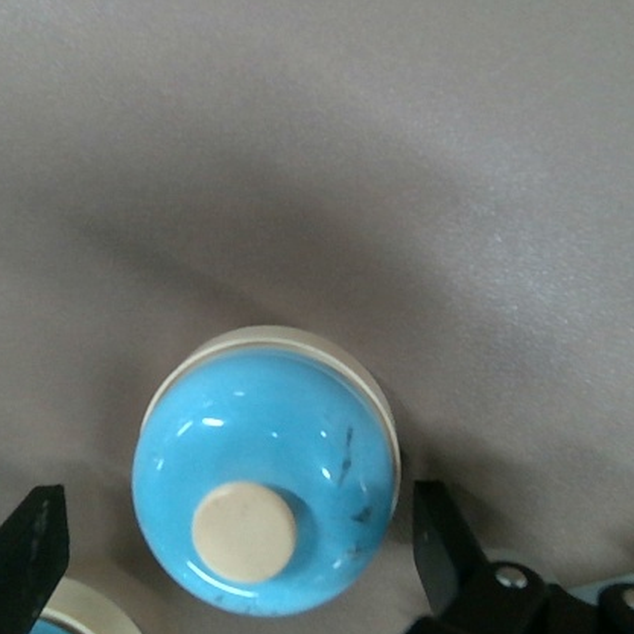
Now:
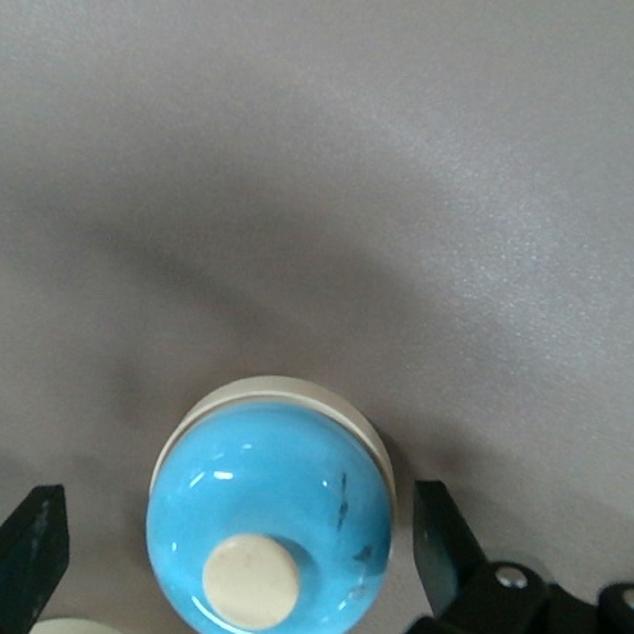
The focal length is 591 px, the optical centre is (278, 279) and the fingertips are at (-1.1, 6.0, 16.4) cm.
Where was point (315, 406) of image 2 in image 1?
[316, 356]
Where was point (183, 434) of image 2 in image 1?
[171, 385]
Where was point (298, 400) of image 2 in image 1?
[298, 348]
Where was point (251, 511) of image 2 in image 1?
[246, 459]
